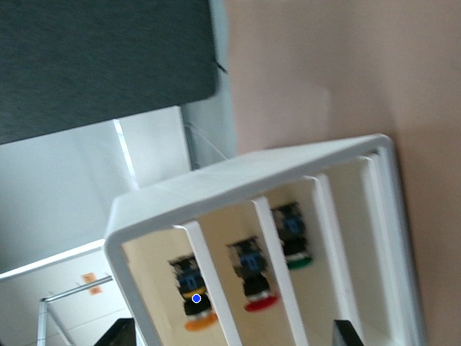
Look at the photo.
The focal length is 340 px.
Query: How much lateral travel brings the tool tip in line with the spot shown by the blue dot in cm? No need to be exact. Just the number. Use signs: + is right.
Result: -5
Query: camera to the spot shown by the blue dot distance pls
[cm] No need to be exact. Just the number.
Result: 35
